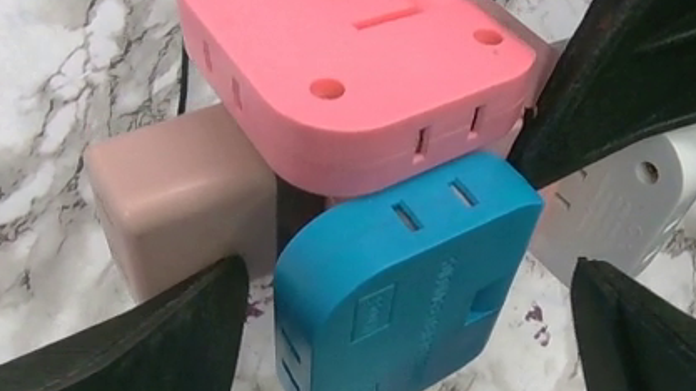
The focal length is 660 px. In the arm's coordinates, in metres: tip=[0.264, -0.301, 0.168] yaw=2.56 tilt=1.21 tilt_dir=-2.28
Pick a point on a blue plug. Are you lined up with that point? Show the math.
Blue plug: pixel (391, 286)
Spot straight below the gripper: (413, 276)
Error right in the image ~ -0.013 m
Error up in the image ~ -0.007 m
Image right, in the arm's axes = (cos(yaw), sin(yaw)) = (cos(2.56), sin(2.56)) = (-0.836, 0.549)
Image up, in the arm's axes = (-sin(yaw), cos(yaw)) = (-0.549, -0.836)
Move = error right * image right + error up * image up = -0.013 * (-0.836, 0.549) + (-0.007) * (-0.549, -0.836) = (0.015, -0.001) m
Goal = tip + move = (0.264, -0.301) + (0.015, -0.001) = (0.279, -0.302) m
Length of the move = sqrt(0.015**2 + (-0.001)**2) = 0.015 m
Lined up (within 0.02 m)? 0.015 < 0.02, so yes
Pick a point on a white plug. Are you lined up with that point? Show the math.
White plug: pixel (613, 211)
Spot straight below the gripper: (413, 276)
Error right in the image ~ 0.053 m
Error up in the image ~ 0.021 m
Image right, in the arm's axes = (cos(yaw), sin(yaw)) = (cos(2.56), sin(2.56)) = (-0.836, 0.549)
Image up, in the arm's axes = (-sin(yaw), cos(yaw)) = (-0.549, -0.836)
Move = error right * image right + error up * image up = 0.053 * (-0.836, 0.549) + 0.021 * (-0.549, -0.836) = (-0.056, 0.012) m
Goal = tip + move = (0.264, -0.301) + (-0.056, 0.012) = (0.208, -0.289) m
Length of the move = sqrt((-0.056)**2 + 0.012**2) = 0.057 m
Lined up (within 0.02 m)? 0.057 >= 0.02, so no
